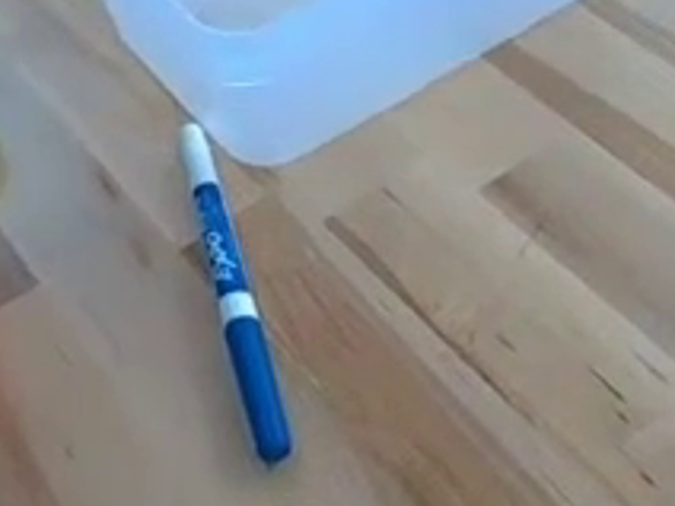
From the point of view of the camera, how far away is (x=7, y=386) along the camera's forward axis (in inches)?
12.37

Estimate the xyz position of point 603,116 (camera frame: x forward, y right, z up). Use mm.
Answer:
(372, 88, 45)

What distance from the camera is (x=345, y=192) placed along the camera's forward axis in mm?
357

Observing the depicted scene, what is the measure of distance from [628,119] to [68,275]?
19.6cm

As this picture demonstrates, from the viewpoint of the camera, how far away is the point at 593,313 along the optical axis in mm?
322

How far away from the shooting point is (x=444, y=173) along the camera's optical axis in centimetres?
36.0

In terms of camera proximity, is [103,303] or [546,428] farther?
[103,303]

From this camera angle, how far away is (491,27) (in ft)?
1.26

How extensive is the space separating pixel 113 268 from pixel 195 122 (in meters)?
0.07

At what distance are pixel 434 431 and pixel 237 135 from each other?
124 mm

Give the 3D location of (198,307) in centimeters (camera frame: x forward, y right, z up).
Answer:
(33.0, -4.5, -1.8)

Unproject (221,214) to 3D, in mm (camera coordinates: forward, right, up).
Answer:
(343, -39, 12)

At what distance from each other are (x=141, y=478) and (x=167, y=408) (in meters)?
0.02

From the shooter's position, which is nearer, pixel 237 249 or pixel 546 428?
pixel 546 428

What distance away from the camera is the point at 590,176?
355mm

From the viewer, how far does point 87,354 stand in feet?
1.05

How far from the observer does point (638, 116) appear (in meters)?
0.37

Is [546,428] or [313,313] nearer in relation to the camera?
[546,428]

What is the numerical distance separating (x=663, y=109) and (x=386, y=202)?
3.91 inches

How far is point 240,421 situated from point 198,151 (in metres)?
0.11

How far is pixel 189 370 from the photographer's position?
31.5cm
